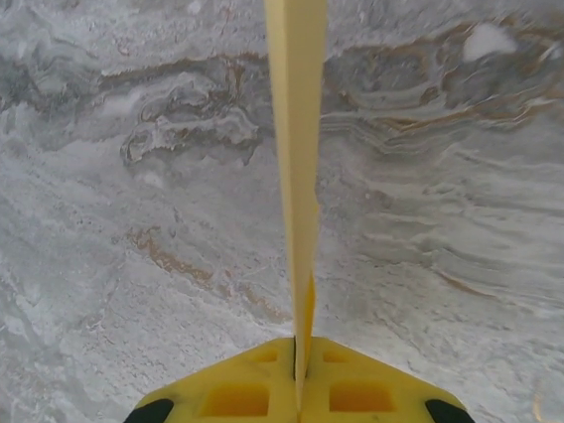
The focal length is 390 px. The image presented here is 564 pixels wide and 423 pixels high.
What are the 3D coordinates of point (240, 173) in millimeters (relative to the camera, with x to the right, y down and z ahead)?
(-24, -22, 225)

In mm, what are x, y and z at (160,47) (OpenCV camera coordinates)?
(-82, -111, 265)

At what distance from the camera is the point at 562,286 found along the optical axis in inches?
6.06

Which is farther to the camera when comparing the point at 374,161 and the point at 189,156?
the point at 189,156

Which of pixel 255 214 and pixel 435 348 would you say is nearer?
pixel 435 348

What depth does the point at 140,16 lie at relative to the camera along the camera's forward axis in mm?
277

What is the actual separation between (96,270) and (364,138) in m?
0.195

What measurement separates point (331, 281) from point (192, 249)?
0.088 meters

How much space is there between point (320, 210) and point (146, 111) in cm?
14.2

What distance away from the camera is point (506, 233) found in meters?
0.165

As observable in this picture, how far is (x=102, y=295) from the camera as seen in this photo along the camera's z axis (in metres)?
0.259

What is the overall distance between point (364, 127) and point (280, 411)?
0.161 m

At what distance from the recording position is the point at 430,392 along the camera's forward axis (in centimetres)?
6.4

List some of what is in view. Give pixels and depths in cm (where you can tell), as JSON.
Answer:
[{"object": "marble bench", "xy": [90, 223], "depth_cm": 27.2}, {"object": "folded yellow paper", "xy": [295, 124]}]

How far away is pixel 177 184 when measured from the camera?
244 mm

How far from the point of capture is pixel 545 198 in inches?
6.31

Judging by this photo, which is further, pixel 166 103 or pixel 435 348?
pixel 166 103

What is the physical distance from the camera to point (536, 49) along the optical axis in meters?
0.169
